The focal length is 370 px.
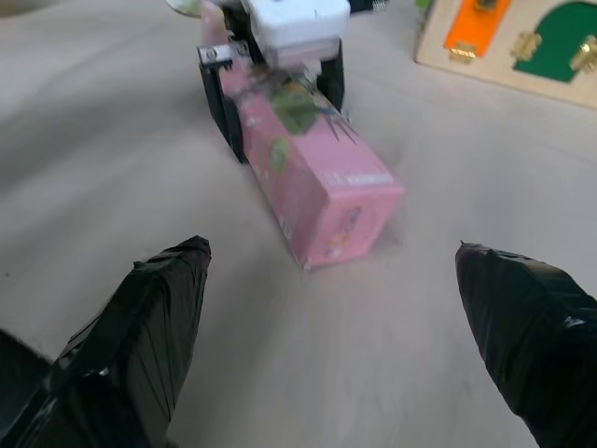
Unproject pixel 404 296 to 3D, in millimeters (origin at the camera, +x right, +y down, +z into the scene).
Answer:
(61, 41, 210)

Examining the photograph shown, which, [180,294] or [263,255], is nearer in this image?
[180,294]

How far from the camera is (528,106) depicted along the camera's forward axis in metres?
0.40

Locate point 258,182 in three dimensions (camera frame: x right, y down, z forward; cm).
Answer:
(-2.8, -3.1, 26.0)

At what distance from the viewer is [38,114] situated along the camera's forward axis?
27.6cm

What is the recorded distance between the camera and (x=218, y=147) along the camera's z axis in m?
0.28

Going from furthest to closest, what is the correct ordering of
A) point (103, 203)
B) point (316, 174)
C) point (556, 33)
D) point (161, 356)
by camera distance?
point (556, 33)
point (103, 203)
point (316, 174)
point (161, 356)

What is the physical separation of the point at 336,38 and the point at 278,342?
6.35 inches

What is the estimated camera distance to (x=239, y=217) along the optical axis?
237mm

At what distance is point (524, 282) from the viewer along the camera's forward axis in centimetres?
7.2

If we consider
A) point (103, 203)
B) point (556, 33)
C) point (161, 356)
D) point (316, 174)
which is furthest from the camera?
point (556, 33)

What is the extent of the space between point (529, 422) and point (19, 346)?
20.3 centimetres

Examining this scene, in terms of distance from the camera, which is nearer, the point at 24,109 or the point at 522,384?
the point at 522,384

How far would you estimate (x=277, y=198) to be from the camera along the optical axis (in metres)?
0.23

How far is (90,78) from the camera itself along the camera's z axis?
314 mm

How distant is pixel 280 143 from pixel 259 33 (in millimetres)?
57

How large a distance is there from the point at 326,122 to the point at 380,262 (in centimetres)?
9.1

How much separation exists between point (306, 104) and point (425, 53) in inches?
11.06

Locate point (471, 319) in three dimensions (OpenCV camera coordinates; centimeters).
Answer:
(4.4, 2.4, 9.4)

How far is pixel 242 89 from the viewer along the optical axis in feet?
0.80

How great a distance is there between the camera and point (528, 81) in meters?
0.43

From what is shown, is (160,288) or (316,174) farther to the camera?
(316,174)

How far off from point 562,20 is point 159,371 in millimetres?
502
